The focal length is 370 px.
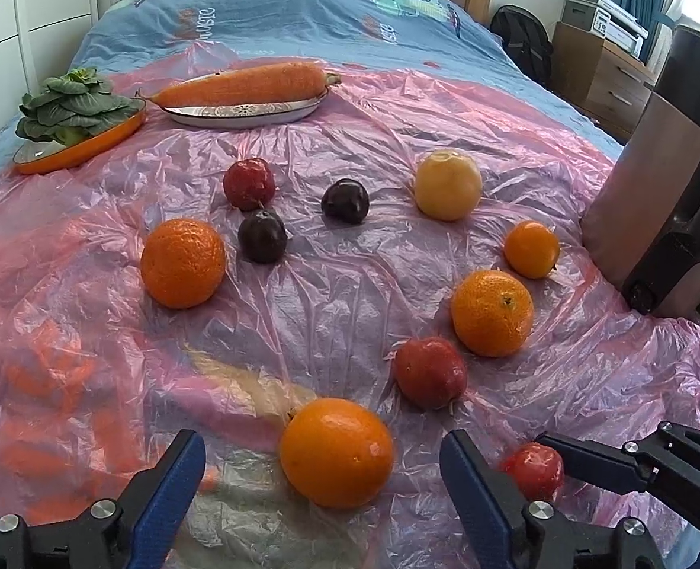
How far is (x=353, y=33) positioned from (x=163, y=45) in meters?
0.522

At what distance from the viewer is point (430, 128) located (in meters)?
0.338

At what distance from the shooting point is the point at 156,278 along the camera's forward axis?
0.152 m

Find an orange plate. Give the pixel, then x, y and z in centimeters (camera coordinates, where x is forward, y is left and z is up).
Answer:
(82, 149), at (26.4, 25.0, 14.3)

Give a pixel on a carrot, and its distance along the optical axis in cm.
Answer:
[246,86], 33.0 cm

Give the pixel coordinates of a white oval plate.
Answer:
(246,115)

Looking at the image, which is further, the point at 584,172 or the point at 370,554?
the point at 584,172

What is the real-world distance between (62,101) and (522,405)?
18.15 inches

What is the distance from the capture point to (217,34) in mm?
784

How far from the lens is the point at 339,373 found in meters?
0.151

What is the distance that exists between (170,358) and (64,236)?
0.121 metres

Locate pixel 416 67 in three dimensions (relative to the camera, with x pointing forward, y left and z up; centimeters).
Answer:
(63.0, -13.9, 43.8)

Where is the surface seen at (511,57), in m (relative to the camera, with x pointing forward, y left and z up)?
(1.332, -0.761, 1.076)

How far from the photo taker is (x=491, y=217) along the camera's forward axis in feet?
0.827

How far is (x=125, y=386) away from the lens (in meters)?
0.126

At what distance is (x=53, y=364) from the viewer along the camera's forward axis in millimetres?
121

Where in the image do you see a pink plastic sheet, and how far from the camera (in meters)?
(318, 293), 0.179 meters

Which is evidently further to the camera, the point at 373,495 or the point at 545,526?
the point at 373,495

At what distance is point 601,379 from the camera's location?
0.163 m

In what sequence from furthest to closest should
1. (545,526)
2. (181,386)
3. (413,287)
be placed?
(413,287)
(181,386)
(545,526)

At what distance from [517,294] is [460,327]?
34 mm
